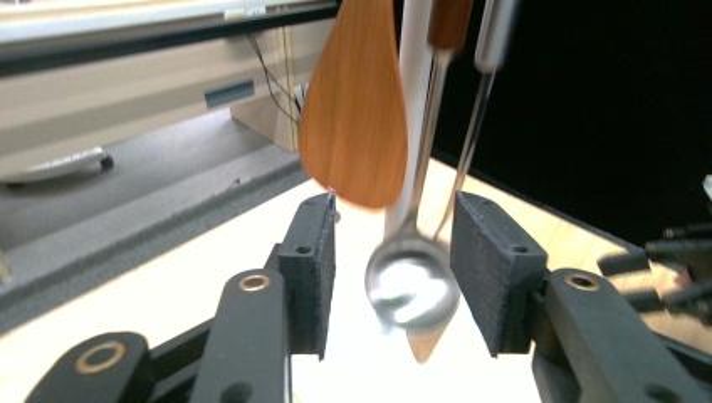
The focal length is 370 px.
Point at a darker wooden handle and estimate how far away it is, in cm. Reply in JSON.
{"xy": [450, 37], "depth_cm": 16.6}
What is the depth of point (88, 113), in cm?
113.2
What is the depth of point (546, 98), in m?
1.167
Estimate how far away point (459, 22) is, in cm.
16.3
